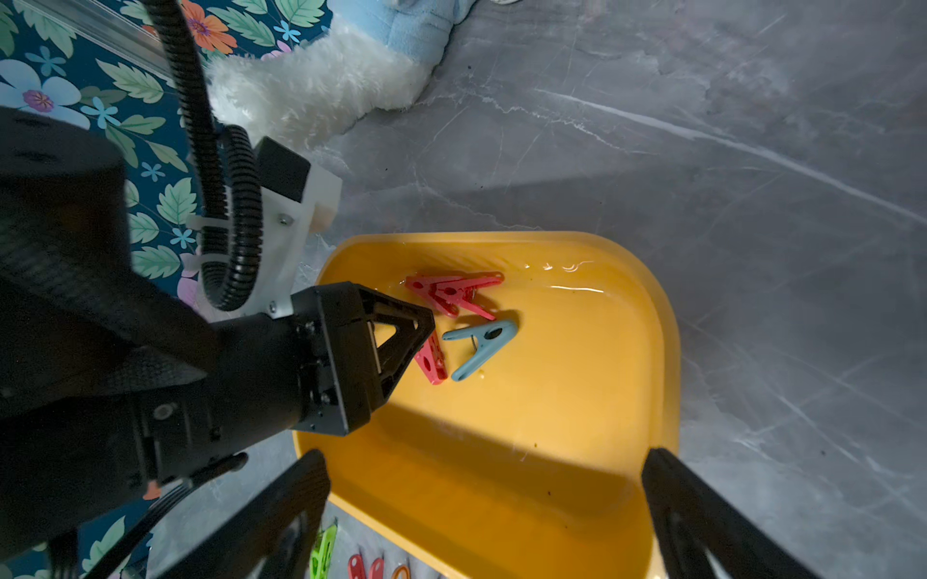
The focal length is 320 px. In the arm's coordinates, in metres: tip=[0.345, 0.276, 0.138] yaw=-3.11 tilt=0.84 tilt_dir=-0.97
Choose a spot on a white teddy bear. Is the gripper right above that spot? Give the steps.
White teddy bear: pixel (321, 89)
Going straight down, the gripper lands at: (581, 412)
Offset right in the picture ≈ -0.154 m
Offset up in the picture ≈ 0.208 m
Picture right, in the arm's axes = (cos(yaw), sin(yaw)) = (cos(-3.11), sin(-3.11)) = (-1.000, -0.032)
Picture up, in the arm's axes = (-sin(yaw), cos(yaw)) = (0.032, -1.000)
Move = offset right × picture right + offset up × picture up = -0.154 × (-1.000, -0.032) + 0.208 × (0.032, -1.000) = (0.161, -0.203) m
Target = tip + move = (0.345, 0.276) + (0.161, -0.203) = (0.506, 0.073) m
Distance to move = √(0.161² + (-0.203)²) = 0.259 m
Lined up (within 0.02 m)? 0.259 ≥ 0.02, so no
